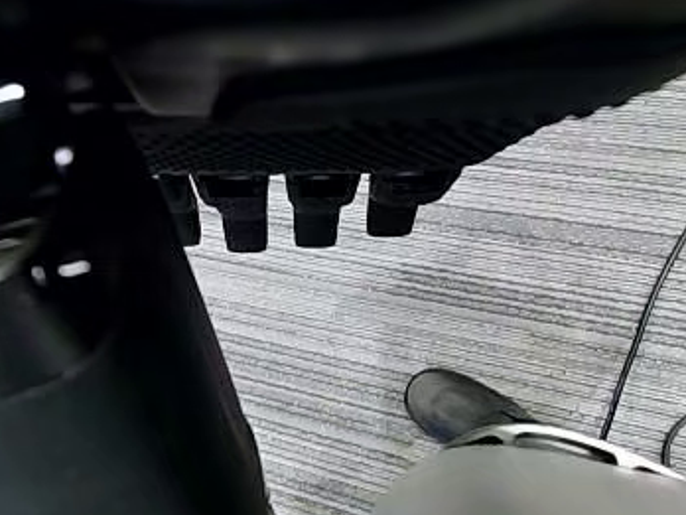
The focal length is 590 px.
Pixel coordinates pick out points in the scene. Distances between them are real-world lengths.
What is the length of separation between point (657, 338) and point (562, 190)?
17.0 centimetres

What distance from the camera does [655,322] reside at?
0.588 meters

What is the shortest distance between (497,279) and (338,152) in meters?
0.570

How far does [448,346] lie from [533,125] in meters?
0.558

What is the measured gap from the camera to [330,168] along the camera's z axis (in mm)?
87

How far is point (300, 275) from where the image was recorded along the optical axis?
0.671 metres

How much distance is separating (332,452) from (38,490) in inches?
22.86

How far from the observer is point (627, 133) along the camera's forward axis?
0.645 metres

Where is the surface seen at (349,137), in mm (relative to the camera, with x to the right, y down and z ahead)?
(1, -15, 78)

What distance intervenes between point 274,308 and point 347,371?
0.363 feet

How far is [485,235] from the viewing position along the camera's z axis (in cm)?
64.4

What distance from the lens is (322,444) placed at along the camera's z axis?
2.008 ft

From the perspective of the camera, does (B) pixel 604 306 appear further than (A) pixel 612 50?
Yes

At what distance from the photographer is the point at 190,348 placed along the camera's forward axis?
0.229ft

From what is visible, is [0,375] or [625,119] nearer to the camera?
[0,375]

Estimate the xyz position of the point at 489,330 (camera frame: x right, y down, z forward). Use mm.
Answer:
(148, 75, 616)

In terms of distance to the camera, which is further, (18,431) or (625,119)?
(625,119)

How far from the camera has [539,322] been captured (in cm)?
60.8

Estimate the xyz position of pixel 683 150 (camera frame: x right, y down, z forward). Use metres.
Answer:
(0.321, -0.096, 0.629)

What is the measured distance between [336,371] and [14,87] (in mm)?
593

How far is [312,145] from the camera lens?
80mm
